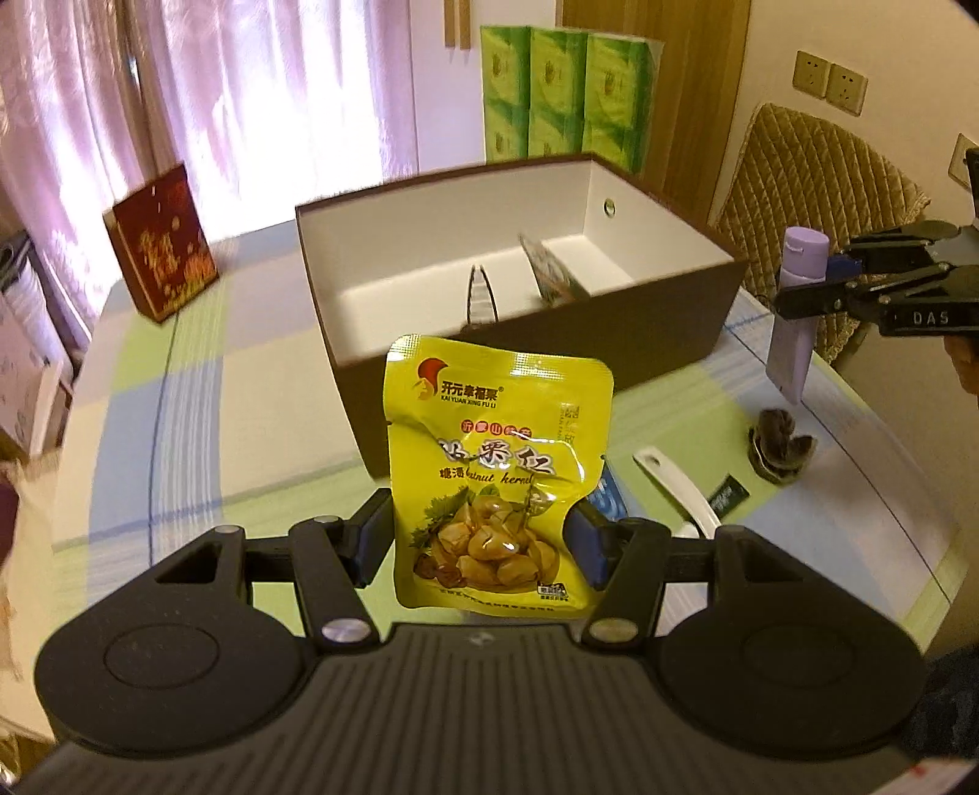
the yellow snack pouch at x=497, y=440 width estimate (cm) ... 7
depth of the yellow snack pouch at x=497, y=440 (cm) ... 15
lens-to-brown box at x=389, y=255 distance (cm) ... 47
